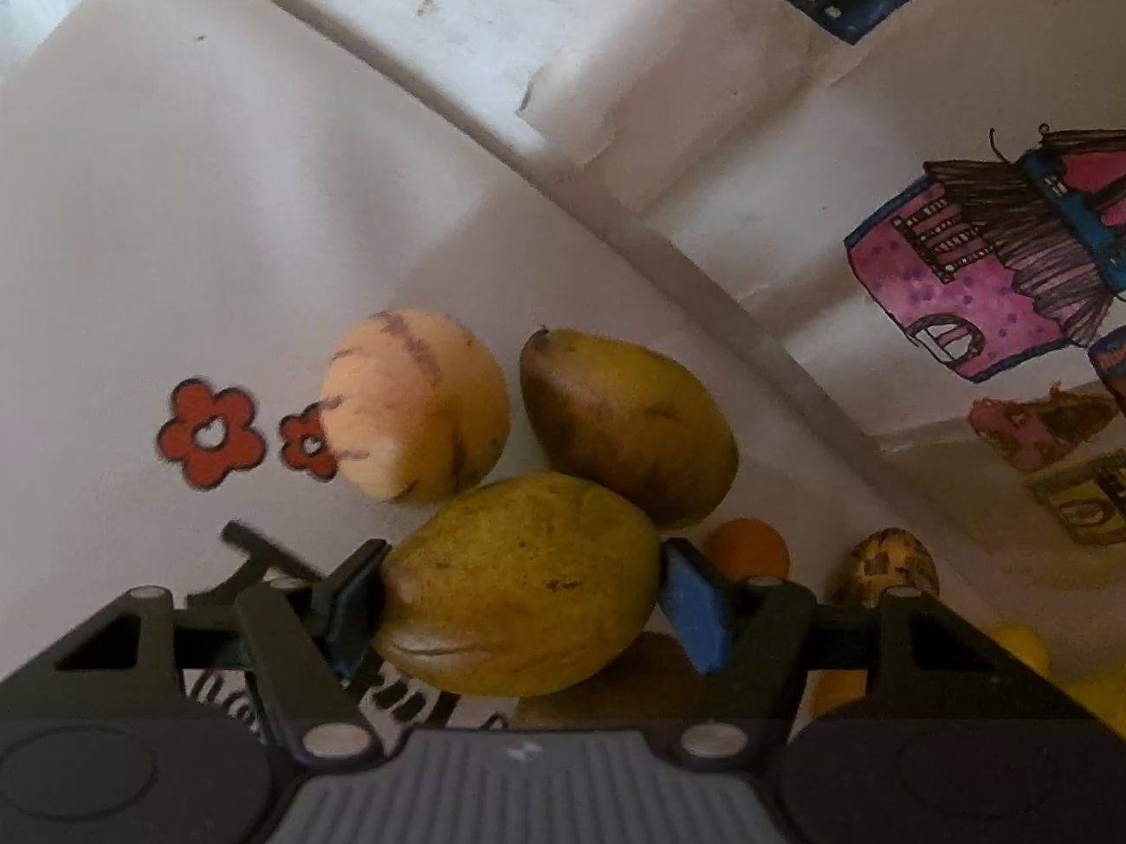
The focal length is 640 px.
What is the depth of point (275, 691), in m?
0.067
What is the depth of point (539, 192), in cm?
22.8
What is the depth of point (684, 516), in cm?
18.0
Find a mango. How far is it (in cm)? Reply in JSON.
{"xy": [531, 577], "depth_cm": 12.5}
